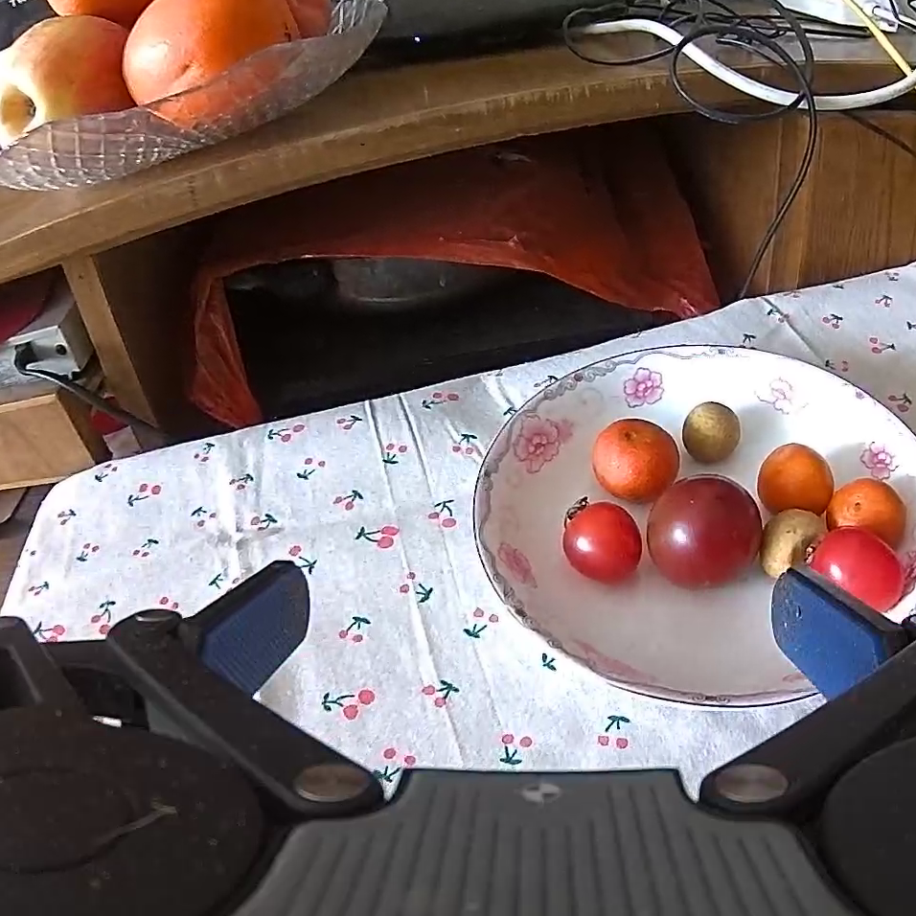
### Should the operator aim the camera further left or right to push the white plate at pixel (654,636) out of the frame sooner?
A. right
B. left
B

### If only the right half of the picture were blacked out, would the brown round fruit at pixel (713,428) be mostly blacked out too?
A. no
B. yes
B

